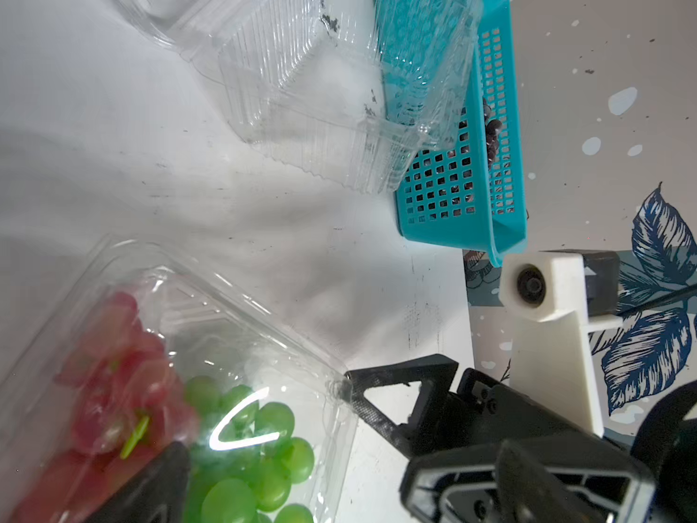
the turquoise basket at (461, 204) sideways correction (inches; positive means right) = 5
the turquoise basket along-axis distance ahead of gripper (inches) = 9
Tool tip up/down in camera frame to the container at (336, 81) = up
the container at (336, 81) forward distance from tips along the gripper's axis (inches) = 11
